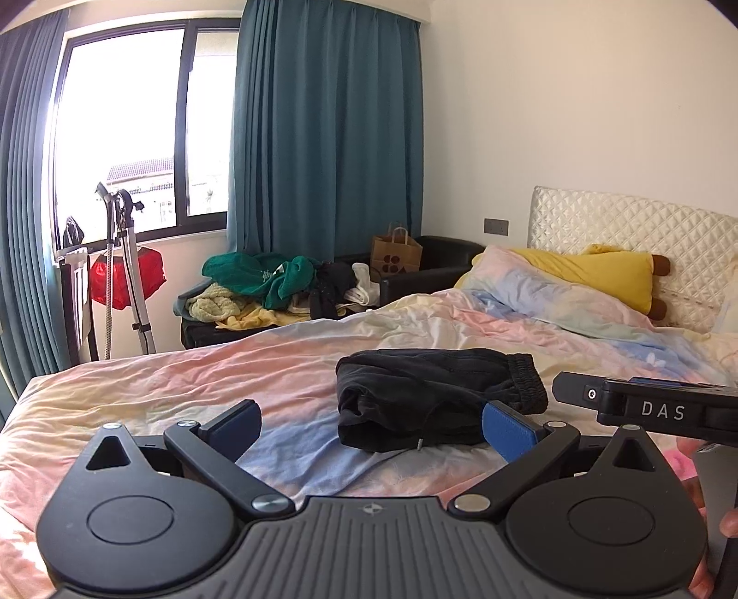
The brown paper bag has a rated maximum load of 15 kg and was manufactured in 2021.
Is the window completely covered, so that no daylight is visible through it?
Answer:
No, daylight is visible.
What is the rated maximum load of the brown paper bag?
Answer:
15 kg
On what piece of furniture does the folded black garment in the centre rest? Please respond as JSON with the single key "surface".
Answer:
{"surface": "bed"}
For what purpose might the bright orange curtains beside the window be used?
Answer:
The curtains are blue-teal, not orange.
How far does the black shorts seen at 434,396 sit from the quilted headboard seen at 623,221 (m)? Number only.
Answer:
1.19
